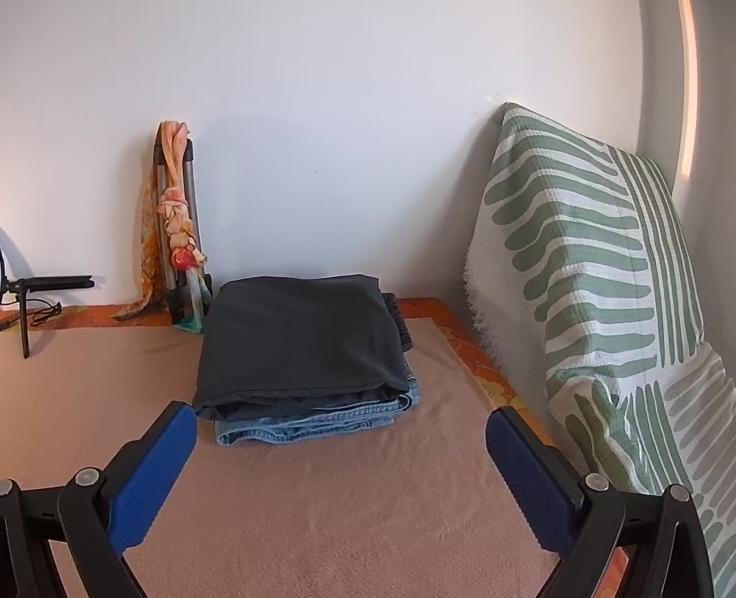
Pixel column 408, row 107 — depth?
About 56.7 cm

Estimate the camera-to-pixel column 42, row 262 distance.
About 45.5 cm

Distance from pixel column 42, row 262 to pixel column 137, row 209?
About 24.9 cm

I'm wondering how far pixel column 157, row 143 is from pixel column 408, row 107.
About 42.7 cm

